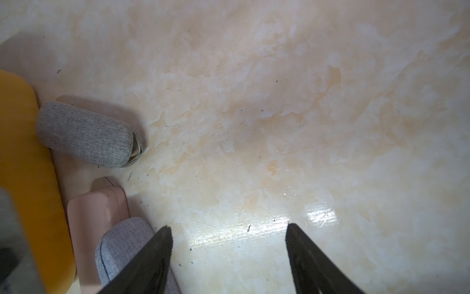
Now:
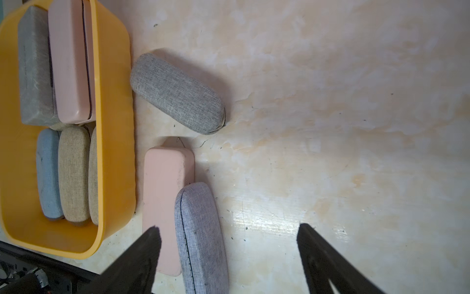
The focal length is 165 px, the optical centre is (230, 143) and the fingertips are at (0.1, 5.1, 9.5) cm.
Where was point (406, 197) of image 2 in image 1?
[314, 170]
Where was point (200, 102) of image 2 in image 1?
[104, 137]
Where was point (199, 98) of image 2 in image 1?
[103, 134]
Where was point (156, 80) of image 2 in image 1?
[58, 127]
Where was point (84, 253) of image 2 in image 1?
out of view
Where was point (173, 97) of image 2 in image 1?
[77, 140]
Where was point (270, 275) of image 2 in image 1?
[224, 290]
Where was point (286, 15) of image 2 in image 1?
[174, 34]
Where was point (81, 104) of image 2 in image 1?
out of view
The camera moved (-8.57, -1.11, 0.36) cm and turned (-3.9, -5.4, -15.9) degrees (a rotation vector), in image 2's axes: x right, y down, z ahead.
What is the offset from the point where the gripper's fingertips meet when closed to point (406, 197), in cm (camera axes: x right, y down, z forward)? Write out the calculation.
Match in image 1: (314, 170)
Lens distortion: small
With the camera's turn undone = (314, 170) rotated by (3.9, 5.4, 15.9) degrees = (323, 185)
Shift in x = 323 − 406 = -83 px
Pixels from centre = 323 − 230 = 93 px
Depth = (focal length × move right − pixels from centre × move ahead) / shift = (165 × (-8.57) − 93 × 0.36) / (-83) = (-1414.05 − 33.48) / (-83) = -1447.53 / (-83) = 17.4 cm
Right of the camera ≈ 18.7 cm
Down from the camera ≈ 5.3 cm
Offset = (right, down, depth) − fingertips = (18.7, 5.3, 17.4) − (0.1, 5.1, 9.5) = (18.6, 0.2, 7.9) cm
Would closing now pinch that exact spot? no
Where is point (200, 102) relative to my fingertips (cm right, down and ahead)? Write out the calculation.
Match in image 1: (104, 137)
Lens distortion: small
With the camera's turn undone = (104, 137) rotated by (3.9, 5.4, 15.9) degrees = (133, 96)
Shift in x = 133 − 200 = -67 px
Pixels from centre = 133 − 230 = -97 px
Depth = (focal length × move right − pixels from centre × move ahead) / shift = (165 × (-8.57) − (-97) × 0.36) / (-67) = (-1414.05 − (-34.92)) / (-67) = -1379.13 / (-67) = 20.6 cm
Right of the camera ≈ -3.7 cm
Down from the camera ≈ -4.9 cm
Offset = (right, down, depth) − fingertips = (-3.7, -4.9, 20.6) − (0.1, 5.1, 9.5) = (-3.8, -10.0, 11.1) cm
Would closing now pinch that exact spot? no
